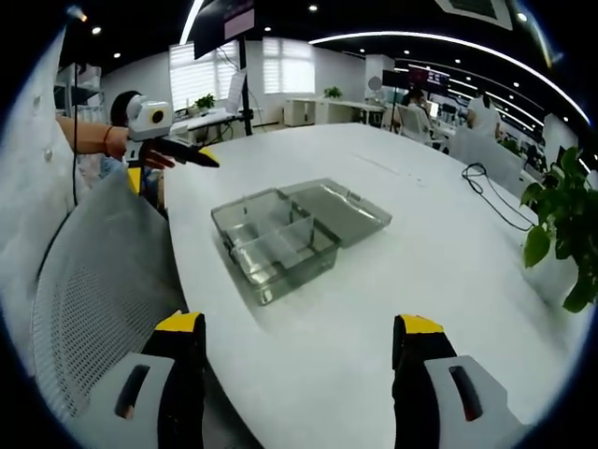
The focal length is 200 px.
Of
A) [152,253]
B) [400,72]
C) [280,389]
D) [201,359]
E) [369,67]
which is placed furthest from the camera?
[369,67]

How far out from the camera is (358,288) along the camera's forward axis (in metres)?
0.226

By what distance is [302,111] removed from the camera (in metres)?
4.310

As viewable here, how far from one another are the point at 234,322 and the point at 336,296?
0.120 m

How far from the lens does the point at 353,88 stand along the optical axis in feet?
16.392

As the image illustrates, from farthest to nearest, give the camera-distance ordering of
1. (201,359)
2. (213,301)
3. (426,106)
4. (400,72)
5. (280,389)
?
1. (400,72)
2. (426,106)
3. (213,301)
4. (280,389)
5. (201,359)

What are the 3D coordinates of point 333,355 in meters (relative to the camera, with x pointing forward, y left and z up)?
(0.164, -0.033, -0.124)

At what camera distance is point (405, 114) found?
1637 millimetres

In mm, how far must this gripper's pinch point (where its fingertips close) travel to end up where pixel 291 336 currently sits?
75

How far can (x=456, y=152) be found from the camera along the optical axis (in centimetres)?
74.1

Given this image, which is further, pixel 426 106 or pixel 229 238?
pixel 426 106

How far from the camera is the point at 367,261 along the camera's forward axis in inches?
10.22

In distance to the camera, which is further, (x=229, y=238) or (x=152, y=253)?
(x=152, y=253)

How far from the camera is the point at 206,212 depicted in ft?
1.159

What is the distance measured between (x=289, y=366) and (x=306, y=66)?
6.079 m

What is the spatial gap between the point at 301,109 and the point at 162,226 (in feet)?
16.188

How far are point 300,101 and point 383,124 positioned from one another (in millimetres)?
2061

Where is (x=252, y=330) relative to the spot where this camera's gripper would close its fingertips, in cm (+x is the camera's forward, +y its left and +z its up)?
(6.0, 5.3, -4.5)

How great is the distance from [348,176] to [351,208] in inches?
7.15

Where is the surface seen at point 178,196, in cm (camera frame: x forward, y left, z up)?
(40.8, 28.9, 7.7)

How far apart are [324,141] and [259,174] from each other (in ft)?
1.247

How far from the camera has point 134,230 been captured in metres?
0.231

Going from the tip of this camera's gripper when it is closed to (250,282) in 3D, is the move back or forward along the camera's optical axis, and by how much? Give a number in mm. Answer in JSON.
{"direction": "forward", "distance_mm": 55}

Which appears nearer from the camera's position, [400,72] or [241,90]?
[241,90]

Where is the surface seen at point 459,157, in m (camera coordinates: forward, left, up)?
(0.736, -0.839, 0.376)

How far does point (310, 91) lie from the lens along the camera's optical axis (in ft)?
15.050

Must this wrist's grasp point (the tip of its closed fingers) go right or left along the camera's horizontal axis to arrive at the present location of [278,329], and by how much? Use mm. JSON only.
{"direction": "left", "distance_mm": 26}
